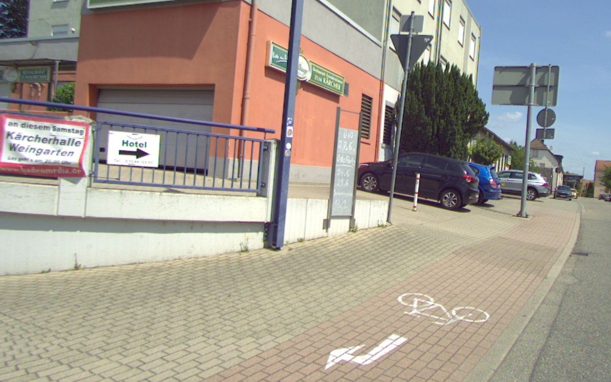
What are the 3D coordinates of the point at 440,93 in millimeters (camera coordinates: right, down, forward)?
(5335, -3724, 19002)

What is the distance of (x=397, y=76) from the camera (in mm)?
20293

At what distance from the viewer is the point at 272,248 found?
281 inches

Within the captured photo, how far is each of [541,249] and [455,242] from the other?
2.04 m

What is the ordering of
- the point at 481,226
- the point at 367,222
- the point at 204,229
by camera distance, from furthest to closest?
the point at 481,226 → the point at 367,222 → the point at 204,229

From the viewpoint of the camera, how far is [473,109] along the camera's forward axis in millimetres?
19175

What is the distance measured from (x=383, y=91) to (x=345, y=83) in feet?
10.2

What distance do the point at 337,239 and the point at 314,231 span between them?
40cm

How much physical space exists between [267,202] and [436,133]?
13.5m

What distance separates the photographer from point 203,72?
11.6 meters

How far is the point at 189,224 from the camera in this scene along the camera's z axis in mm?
6678

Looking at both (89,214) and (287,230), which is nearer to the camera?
(89,214)

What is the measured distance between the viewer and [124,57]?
1301cm

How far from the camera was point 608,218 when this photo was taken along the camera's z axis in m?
16.8

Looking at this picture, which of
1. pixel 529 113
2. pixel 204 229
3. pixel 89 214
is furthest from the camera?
pixel 529 113

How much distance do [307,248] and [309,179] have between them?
729 cm

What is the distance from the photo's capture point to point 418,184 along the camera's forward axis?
12280mm

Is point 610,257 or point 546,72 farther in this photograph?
point 546,72

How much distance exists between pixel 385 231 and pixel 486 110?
12.7 m

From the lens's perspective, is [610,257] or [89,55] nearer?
[610,257]

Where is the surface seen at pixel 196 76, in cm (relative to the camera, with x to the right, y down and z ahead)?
(-256, -262, 1174)

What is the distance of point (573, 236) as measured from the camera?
37.2 ft

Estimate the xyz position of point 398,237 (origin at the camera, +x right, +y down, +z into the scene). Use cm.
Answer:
(156, 75, 814)
